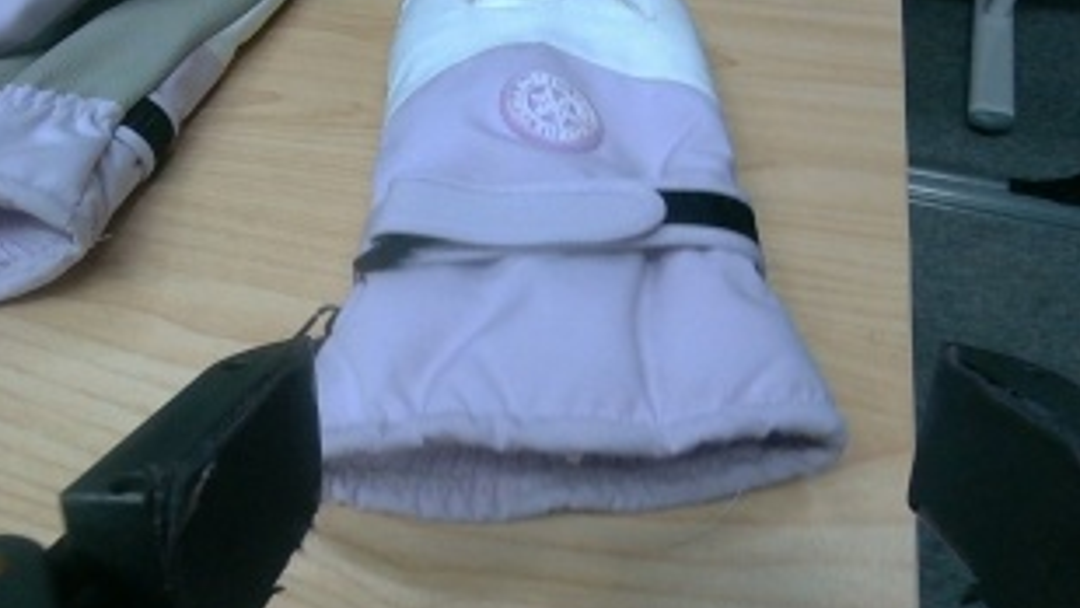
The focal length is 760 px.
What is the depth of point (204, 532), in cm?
6.8
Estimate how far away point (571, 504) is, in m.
0.168
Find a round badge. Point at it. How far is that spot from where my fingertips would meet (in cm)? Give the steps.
Where the fingertips would meet: pixel (600, 393), depth ≈ 11.2 cm
Round badge: pixel (550, 113), depth ≈ 21.1 cm
Forward = object depth - fingertip depth = 21.1 - 11.2 = 9.9 cm
Right of the fingertips ≈ -0.6 cm
Down from the fingertips ≈ -7.2 cm
Straight-line distance = √(forward² + right² + down²) = √(9.9² + (-0.6)² + (-7.2)²) = 12.3 cm
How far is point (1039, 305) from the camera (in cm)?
101.8
